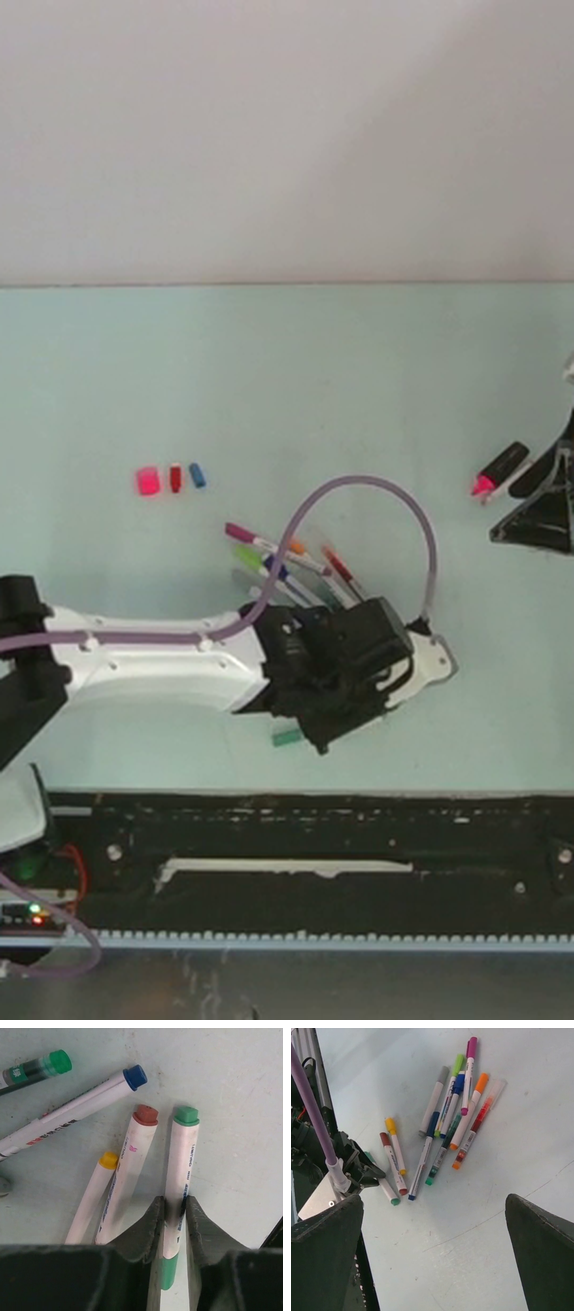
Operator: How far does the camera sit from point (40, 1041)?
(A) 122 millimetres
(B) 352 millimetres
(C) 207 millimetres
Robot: (A) 122 millimetres
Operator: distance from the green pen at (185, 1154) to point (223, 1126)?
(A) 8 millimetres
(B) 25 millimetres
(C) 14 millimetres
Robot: (B) 25 millimetres
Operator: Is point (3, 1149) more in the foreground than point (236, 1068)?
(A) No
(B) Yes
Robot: (A) No
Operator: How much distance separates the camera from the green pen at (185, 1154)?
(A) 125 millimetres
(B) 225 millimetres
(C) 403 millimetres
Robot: (A) 125 millimetres
